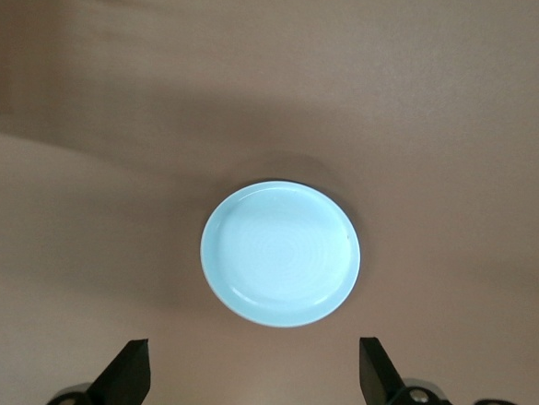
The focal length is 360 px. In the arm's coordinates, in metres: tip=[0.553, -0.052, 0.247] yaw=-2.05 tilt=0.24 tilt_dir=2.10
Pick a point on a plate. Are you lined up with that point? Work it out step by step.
Plate: pixel (280, 245)
Spot straight below the gripper: (294, 198)
Offset right in the image ≈ -0.017 m
Offset up in the image ≈ -0.061 m
Image right, in the arm's axes = (cos(yaw), sin(yaw)) = (cos(-2.05), sin(-2.05)) = (-0.461, -0.887)
Image up, in the arm's axes = (-sin(yaw), cos(yaw)) = (0.887, -0.461)
Move = offset right × image right + offset up × image up = -0.017 × (-0.461, -0.887) + (-0.061) × (0.887, -0.461) = (-0.046, 0.043) m
Target = tip + move = (0.553, -0.052) + (-0.046, 0.043) = (0.507, -0.009) m
Distance to move = √((-0.046)² + 0.043²) = 0.063 m
Lined up (within 0.02 m)? 0.063 ≥ 0.02, so no
